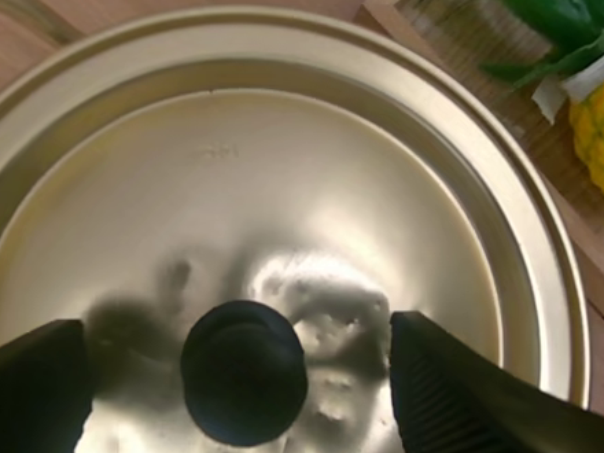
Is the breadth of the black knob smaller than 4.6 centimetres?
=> yes
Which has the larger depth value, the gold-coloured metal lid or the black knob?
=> The gold-coloured metal lid, by depth.
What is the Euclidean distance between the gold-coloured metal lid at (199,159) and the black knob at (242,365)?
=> approx 5.5 centimetres
